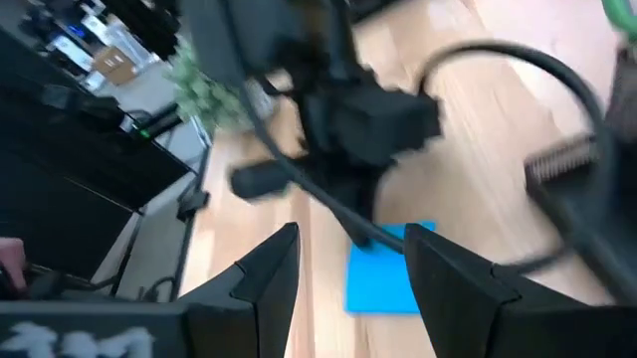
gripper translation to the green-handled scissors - right: 183mm, up: 81mm and forward: 134mm
